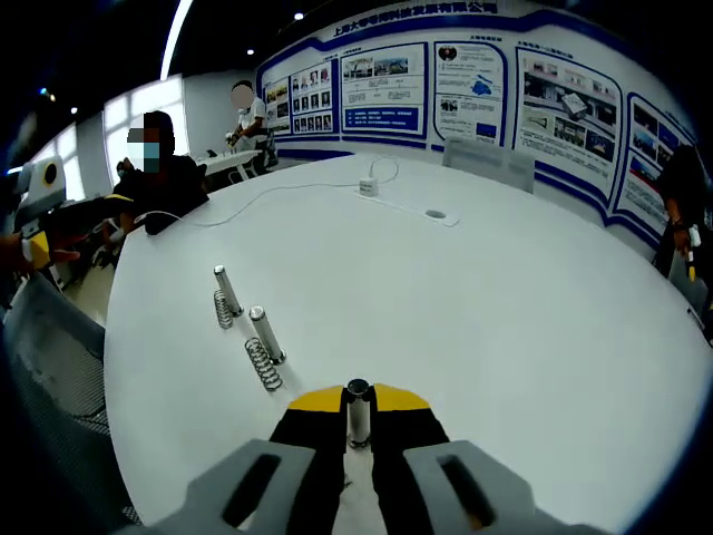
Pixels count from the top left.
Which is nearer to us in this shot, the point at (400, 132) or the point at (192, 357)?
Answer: The point at (192, 357) is closest.
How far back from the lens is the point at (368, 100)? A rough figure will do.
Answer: The depth is 2.1 meters.
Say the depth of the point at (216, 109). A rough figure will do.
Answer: About 2.9 meters.
